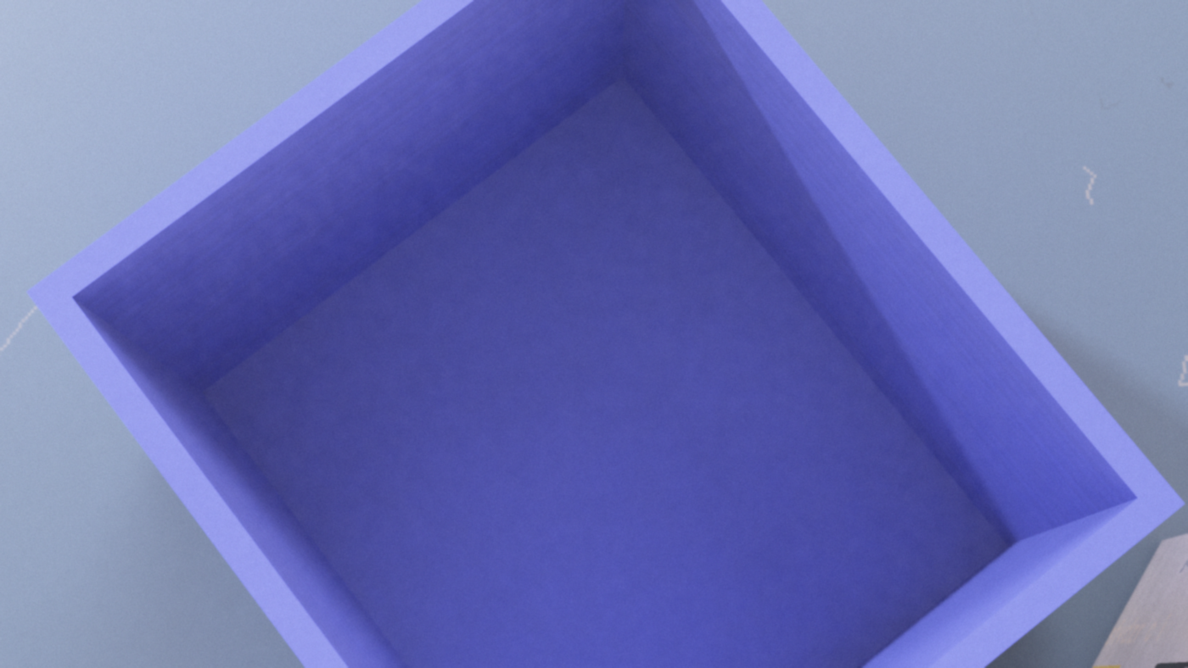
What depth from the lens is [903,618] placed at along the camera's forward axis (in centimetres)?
32.0

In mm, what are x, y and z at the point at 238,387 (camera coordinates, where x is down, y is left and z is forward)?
(9, 61, 329)

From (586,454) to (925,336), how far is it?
2.80 inches

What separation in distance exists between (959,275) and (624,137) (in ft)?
0.332

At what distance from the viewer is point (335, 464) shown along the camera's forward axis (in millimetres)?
326

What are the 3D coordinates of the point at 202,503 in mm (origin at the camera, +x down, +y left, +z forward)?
(22, 50, 244)

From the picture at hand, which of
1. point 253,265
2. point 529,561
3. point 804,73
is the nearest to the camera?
point 804,73

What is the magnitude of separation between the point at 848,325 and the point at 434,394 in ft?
0.235

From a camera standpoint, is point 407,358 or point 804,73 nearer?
point 804,73

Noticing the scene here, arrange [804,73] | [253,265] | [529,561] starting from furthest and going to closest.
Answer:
[529,561], [253,265], [804,73]

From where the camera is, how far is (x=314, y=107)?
0.831 ft

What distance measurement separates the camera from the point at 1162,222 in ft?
1.101

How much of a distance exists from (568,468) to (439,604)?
0.104ft

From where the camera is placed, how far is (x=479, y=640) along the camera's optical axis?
32.0 centimetres

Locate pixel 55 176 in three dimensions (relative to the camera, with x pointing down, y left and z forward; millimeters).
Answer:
(-28, 96, 339)

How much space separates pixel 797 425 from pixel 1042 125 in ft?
0.232

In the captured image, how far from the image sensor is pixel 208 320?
0.296 meters

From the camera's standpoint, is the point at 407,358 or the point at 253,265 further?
the point at 407,358

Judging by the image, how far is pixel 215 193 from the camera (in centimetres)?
25.2

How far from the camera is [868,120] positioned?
34.0 centimetres

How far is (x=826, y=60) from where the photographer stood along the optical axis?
1.121ft

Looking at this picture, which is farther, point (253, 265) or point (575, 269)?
point (575, 269)

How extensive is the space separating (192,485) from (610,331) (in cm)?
10.3
